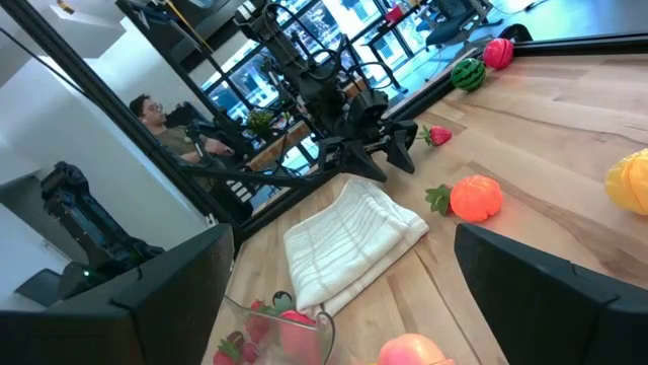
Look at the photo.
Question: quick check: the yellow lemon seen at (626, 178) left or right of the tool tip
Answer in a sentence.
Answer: Relative to my fingers, the yellow lemon seen at (626, 178) is on my right.

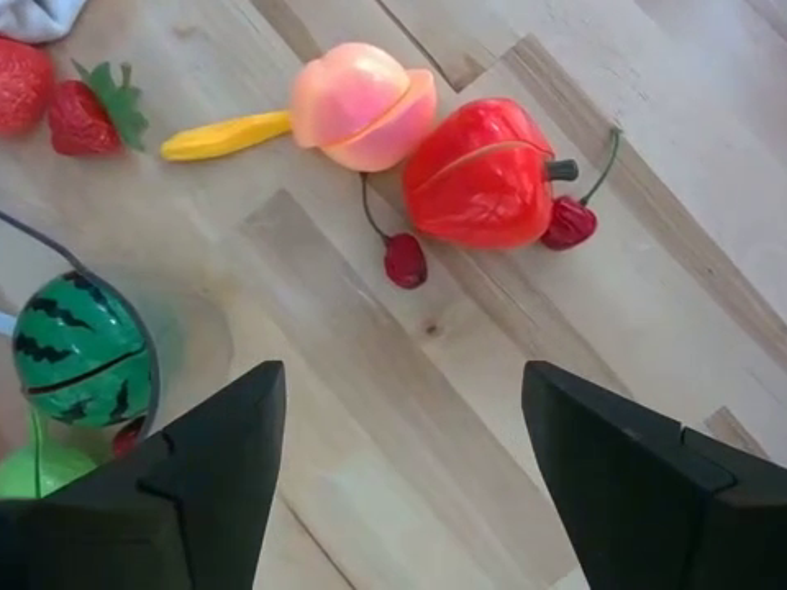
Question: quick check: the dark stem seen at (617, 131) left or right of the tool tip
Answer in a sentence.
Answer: Relative to my fingers, the dark stem seen at (617, 131) is on my right.

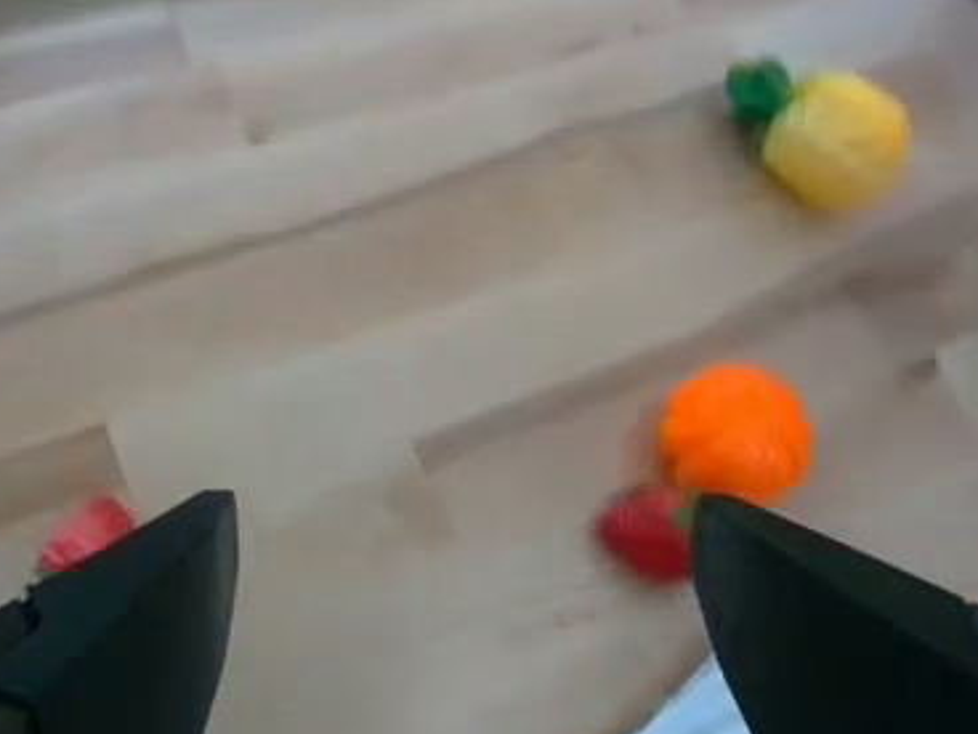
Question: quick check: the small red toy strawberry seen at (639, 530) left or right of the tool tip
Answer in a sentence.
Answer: Relative to my fingers, the small red toy strawberry seen at (639, 530) is on my right.

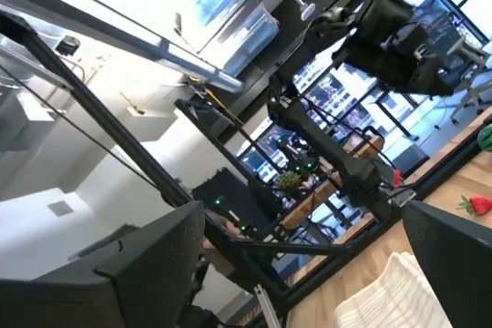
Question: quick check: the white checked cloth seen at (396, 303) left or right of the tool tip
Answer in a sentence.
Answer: Relative to my fingers, the white checked cloth seen at (396, 303) is on my right.

